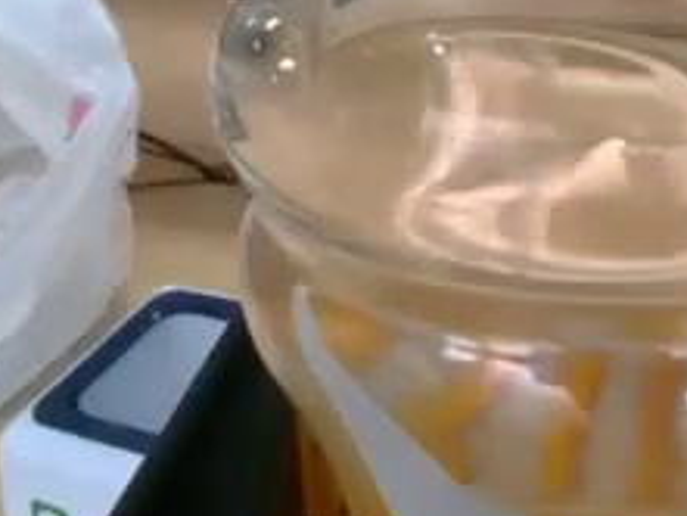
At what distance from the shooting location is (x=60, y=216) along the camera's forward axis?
1.618 feet

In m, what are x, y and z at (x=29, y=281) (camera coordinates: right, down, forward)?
(-0.142, 0.011, 0.488)

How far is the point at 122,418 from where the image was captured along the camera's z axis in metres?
0.389

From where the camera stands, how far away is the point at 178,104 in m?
0.830

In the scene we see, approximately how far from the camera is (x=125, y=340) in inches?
16.91

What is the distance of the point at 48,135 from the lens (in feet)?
2.042

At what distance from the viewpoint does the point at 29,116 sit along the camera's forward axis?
0.624 metres

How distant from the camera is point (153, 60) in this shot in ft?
2.710

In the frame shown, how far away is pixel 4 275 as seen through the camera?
485mm

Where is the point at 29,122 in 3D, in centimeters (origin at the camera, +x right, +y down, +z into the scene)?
(-18.0, -7.8, 62.6)

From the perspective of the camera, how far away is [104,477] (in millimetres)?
358
